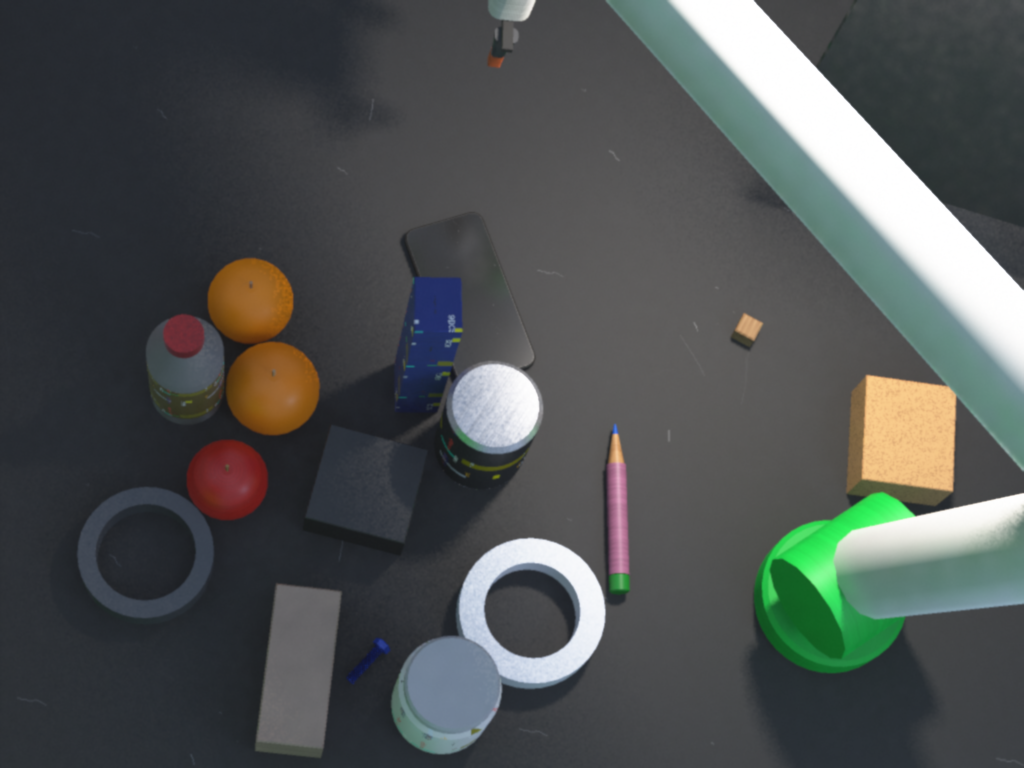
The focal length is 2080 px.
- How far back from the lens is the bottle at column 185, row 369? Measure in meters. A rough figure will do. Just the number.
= 1.6
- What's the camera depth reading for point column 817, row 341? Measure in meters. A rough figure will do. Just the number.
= 1.7
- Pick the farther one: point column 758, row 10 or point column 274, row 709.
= point column 274, row 709
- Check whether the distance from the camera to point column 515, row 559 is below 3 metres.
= Yes
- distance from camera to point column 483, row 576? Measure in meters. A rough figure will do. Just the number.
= 1.6
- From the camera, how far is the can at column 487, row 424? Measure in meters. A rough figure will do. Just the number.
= 1.6
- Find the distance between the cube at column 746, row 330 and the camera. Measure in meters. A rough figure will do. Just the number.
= 1.7
